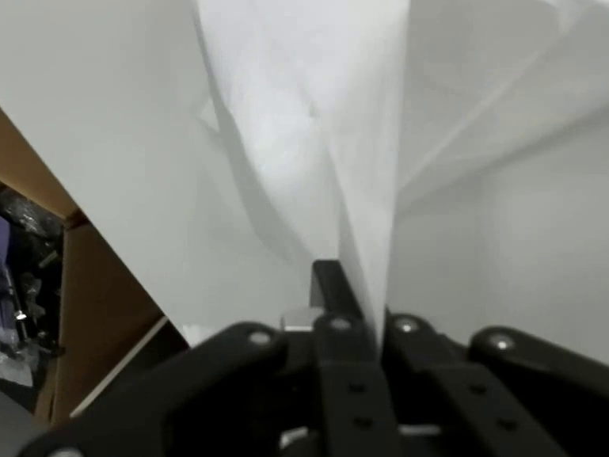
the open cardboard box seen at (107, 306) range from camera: 0.981 m
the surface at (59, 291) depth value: 0.950 m
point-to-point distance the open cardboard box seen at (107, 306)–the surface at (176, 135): 0.728 m
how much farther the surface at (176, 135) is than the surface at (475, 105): 0.086 m
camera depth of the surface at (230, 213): 0.344 m
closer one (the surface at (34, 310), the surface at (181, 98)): the surface at (181, 98)
